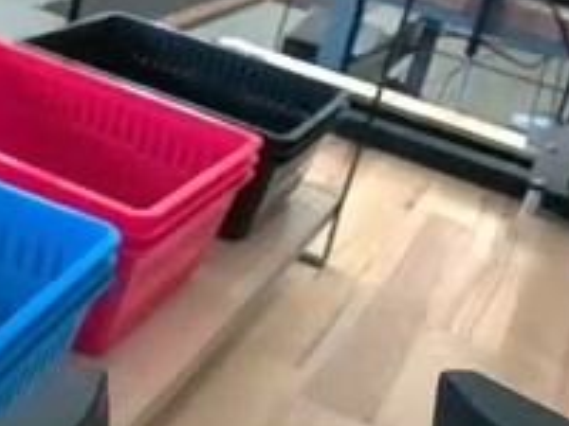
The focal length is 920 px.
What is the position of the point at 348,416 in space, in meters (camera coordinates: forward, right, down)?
(0.448, 0.030, 0.099)

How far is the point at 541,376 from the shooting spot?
1.730 ft

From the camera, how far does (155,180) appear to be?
16.37 inches

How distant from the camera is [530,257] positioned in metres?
0.674

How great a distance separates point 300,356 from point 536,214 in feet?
1.110

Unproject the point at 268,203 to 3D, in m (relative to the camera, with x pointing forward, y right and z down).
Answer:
(0.472, -0.009, -0.005)

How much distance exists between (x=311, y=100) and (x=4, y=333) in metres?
0.320

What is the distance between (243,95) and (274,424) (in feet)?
0.678

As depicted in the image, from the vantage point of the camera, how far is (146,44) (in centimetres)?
56.1

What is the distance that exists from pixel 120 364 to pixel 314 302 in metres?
0.199

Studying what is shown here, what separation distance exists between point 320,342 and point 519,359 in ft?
0.399

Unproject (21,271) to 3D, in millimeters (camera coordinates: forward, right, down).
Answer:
(312, -91, 20)

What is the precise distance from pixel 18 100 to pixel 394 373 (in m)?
0.238

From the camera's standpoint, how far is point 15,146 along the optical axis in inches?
16.94

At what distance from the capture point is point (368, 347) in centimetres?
51.0

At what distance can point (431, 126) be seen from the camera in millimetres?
838

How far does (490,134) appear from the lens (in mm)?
863

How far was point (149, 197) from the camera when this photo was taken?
419 mm
